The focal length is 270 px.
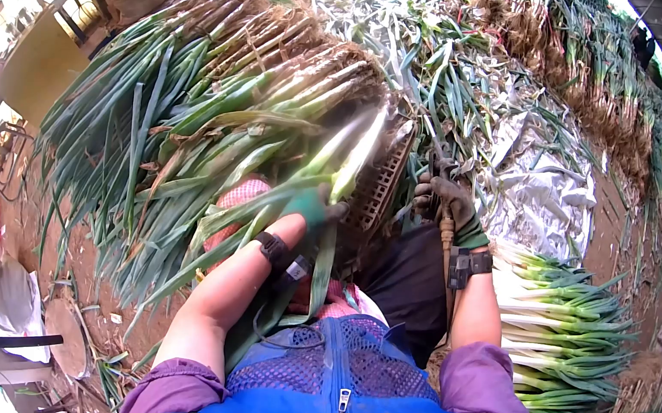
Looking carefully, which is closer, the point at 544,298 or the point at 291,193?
the point at 291,193

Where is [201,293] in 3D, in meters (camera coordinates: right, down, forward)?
(-0.175, 0.119, 0.315)

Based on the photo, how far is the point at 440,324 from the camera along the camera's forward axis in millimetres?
449

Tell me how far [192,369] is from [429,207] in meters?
0.445

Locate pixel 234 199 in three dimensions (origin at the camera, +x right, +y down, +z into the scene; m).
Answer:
(-0.177, -0.013, 0.467)

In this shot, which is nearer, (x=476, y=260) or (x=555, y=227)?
(x=476, y=260)

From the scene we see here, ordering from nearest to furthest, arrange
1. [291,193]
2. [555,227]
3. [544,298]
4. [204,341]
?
[204,341]
[291,193]
[544,298]
[555,227]

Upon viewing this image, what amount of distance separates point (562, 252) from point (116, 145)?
1766mm

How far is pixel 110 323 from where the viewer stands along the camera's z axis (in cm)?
76.1

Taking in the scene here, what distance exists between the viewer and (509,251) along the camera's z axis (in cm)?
87.0

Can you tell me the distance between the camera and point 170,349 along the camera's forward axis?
22.7 cm

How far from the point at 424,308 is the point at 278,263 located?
0.280m

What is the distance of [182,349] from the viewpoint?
227 millimetres

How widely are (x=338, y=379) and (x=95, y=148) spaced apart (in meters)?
0.770

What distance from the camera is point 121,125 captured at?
0.495 meters

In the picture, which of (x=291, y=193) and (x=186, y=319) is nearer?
(x=186, y=319)

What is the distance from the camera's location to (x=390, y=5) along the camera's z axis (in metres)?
1.073

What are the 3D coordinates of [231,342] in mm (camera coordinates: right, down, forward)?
(-152, 214, 351)

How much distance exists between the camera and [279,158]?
1.965ft

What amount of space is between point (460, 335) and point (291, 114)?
21.75 inches

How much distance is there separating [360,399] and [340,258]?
2.084 ft

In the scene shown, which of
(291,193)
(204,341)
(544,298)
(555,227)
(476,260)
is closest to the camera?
(204,341)

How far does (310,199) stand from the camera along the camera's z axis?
1.489 ft
